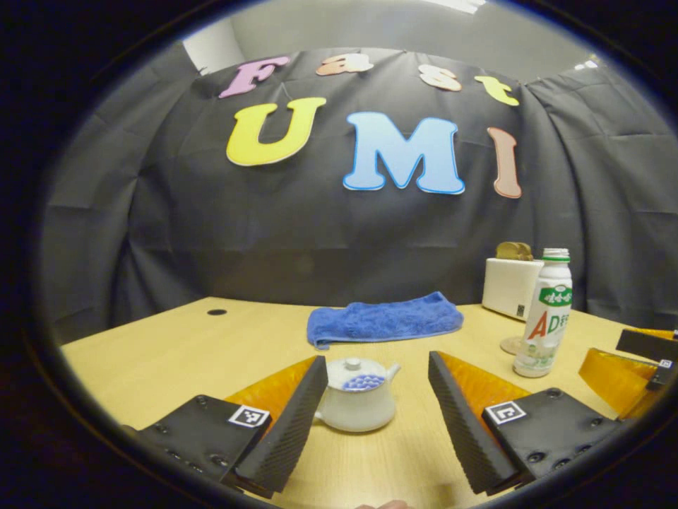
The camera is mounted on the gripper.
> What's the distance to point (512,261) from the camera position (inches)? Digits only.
17.5
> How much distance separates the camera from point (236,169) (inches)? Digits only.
25.8
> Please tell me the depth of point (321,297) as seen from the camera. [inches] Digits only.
26.1
